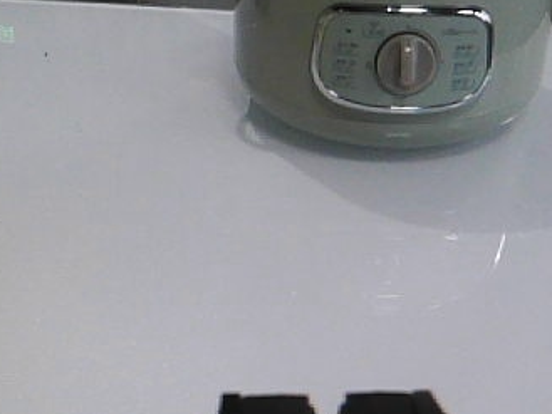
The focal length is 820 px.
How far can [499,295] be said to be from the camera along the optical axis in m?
0.471

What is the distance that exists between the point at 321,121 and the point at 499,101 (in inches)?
5.01

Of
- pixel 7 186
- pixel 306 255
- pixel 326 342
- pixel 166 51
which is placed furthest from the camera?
pixel 166 51

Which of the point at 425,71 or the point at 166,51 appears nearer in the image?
the point at 425,71

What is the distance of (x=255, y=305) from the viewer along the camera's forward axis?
46.3 cm

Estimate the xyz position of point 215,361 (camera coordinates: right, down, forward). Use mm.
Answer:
(-31, 80, 427)

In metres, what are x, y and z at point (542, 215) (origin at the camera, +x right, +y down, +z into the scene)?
(0.179, 0.006, 0.547)

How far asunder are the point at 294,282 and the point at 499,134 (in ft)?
0.828

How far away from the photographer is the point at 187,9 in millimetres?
867

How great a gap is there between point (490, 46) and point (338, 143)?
138 mm

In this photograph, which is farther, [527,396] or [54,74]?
[54,74]

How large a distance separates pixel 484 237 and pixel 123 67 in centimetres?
37.4

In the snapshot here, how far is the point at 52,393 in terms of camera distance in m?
0.414

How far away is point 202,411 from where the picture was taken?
399 mm

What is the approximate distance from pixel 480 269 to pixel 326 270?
3.69 inches

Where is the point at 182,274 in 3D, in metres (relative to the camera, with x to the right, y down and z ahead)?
(-0.055, 0.040, 0.491)

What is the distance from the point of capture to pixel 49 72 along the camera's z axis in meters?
0.731

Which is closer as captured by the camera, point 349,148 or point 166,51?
point 349,148

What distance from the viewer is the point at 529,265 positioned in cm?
49.8

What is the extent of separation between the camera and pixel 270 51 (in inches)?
23.22

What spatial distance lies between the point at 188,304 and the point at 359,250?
0.372ft

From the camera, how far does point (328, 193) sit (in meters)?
0.570

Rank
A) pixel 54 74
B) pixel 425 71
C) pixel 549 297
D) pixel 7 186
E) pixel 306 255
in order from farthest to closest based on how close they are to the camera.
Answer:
pixel 54 74, pixel 7 186, pixel 425 71, pixel 306 255, pixel 549 297
